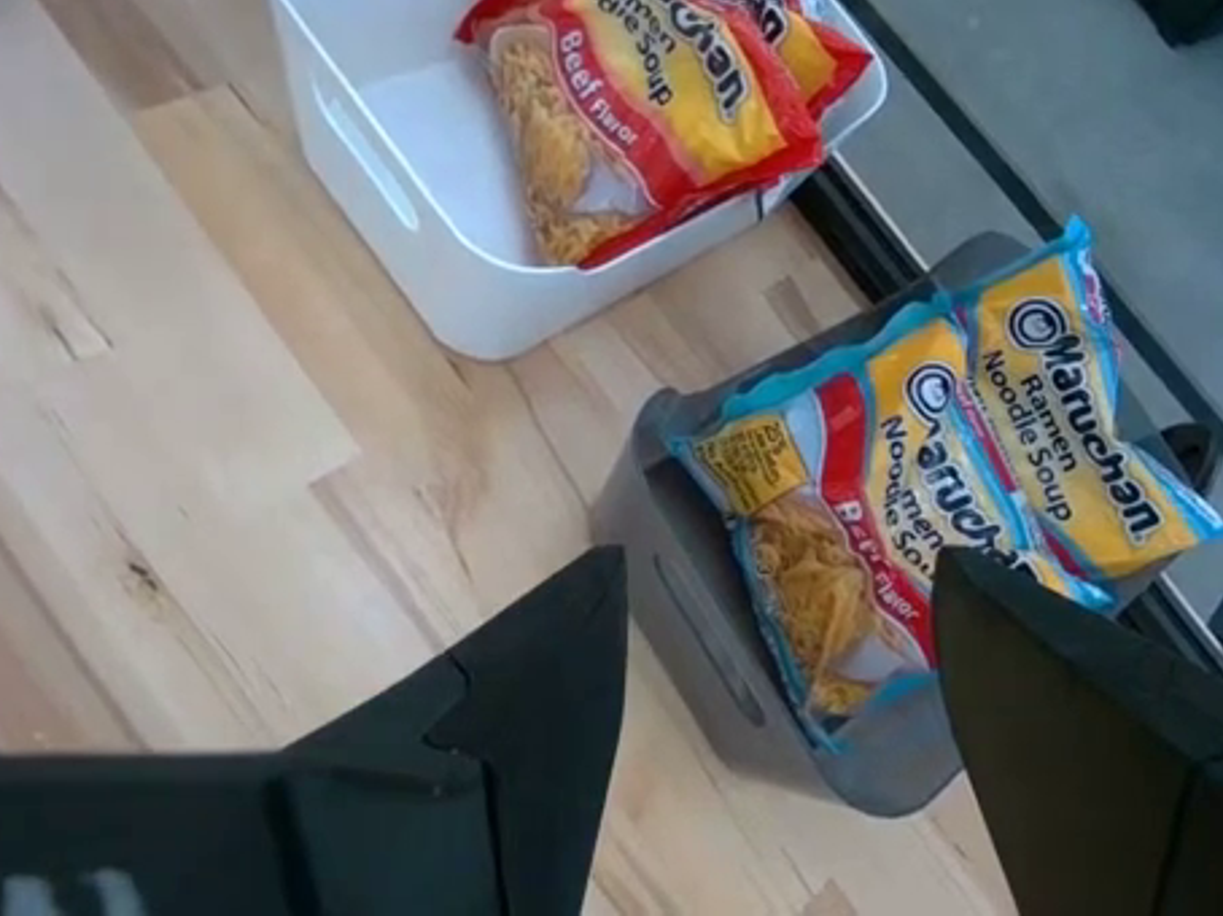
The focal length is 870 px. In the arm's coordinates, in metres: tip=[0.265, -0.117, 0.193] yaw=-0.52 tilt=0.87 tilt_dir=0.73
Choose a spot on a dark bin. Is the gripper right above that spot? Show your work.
Dark bin: pixel (715, 623)
Going straight down, the gripper lands at: (517, 749)
Offset right in the picture: about 0.045 m
Offset up in the picture: about 0.032 m
Picture right, in the arm's axes = (cos(yaw), sin(yaw)) = (cos(-0.52), sin(-0.52)) = (0.868, -0.497)
Picture up, in the arm's axes = (-sin(yaw), cos(yaw)) = (0.497, 0.868)
Move = offset right * picture right + offset up * picture up = 0.045 * (0.868, -0.497) + 0.032 * (0.497, 0.868) = (0.055, 0.005) m
Target = tip + move = (0.265, -0.117) + (0.055, 0.005) = (0.320, -0.112) m
Distance to move = sqrt(0.055^2 + 0.005^2) = 0.055 m
Lined up (within 0.02 m)? 0.055 >= 0.02, so no
